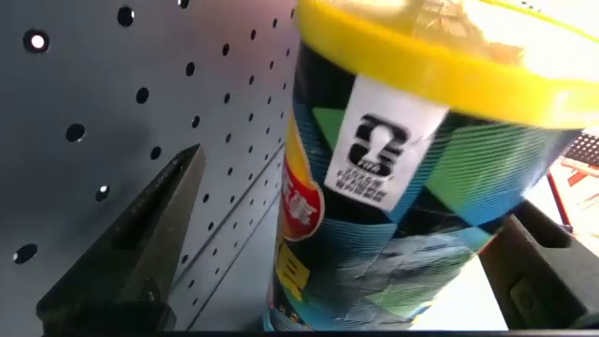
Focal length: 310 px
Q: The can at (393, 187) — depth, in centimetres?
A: 6.4 centimetres
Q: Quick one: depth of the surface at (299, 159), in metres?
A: 0.077 metres
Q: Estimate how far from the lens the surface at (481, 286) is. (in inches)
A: 8.7 inches
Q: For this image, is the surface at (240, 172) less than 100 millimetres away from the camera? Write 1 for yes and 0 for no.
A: 0
